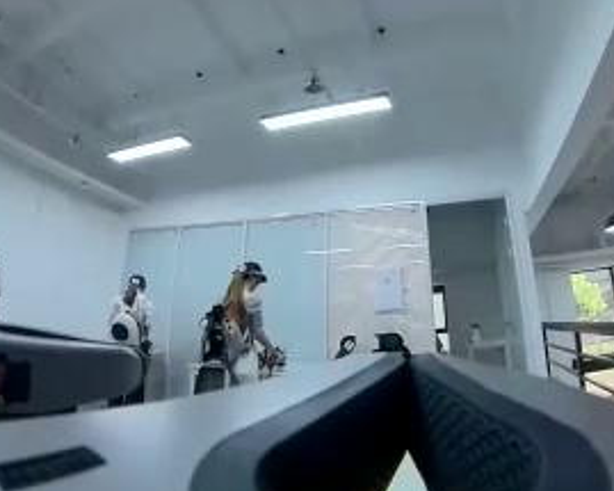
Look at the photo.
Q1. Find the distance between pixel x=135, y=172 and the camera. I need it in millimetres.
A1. 5417 millimetres

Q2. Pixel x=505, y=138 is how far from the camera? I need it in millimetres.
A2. 3137 millimetres

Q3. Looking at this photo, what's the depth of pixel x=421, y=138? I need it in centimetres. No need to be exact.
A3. 361 centimetres

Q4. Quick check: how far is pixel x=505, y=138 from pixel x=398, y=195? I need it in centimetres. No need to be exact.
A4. 137 centimetres

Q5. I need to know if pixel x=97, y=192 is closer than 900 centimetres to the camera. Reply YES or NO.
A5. YES

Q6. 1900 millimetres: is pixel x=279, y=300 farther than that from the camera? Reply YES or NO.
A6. YES

